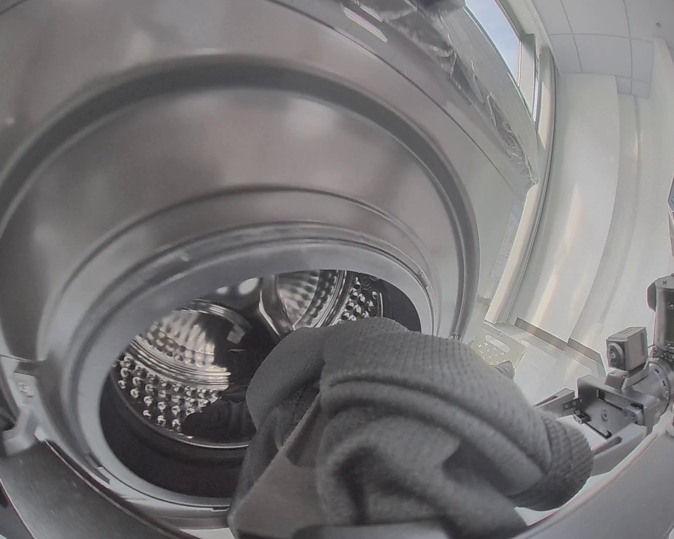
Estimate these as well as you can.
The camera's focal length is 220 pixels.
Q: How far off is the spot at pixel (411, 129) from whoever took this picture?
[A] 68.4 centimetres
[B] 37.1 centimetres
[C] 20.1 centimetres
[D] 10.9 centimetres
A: D
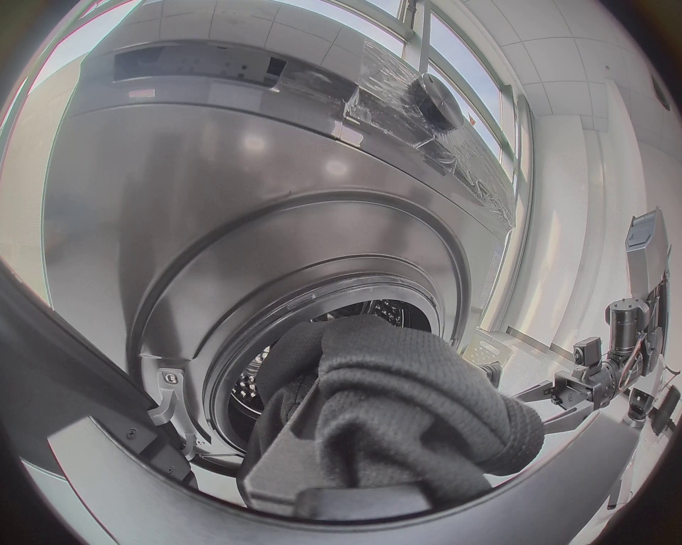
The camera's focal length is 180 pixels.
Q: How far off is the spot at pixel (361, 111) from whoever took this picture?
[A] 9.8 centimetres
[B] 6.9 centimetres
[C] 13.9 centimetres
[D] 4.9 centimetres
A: A
